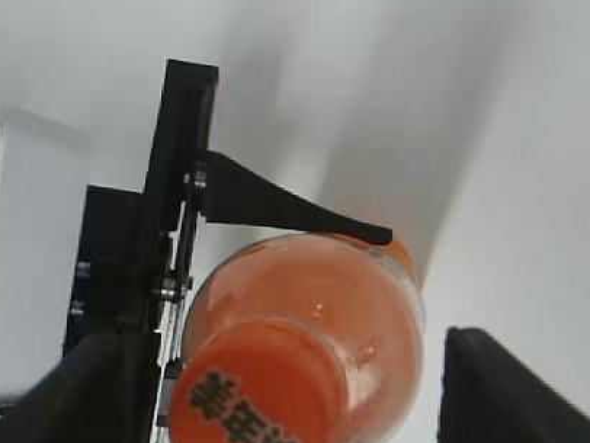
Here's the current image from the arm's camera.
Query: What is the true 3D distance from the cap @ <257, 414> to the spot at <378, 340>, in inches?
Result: Approx. 1.9 in
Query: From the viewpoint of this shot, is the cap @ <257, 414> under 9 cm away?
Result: Nope
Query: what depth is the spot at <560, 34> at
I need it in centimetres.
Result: Approx. 32.4 cm
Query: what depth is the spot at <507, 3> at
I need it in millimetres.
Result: Approx. 328 mm
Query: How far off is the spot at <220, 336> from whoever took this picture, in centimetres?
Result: Approx. 12.3 cm
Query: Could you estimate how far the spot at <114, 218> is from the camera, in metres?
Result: Approx. 0.232 m
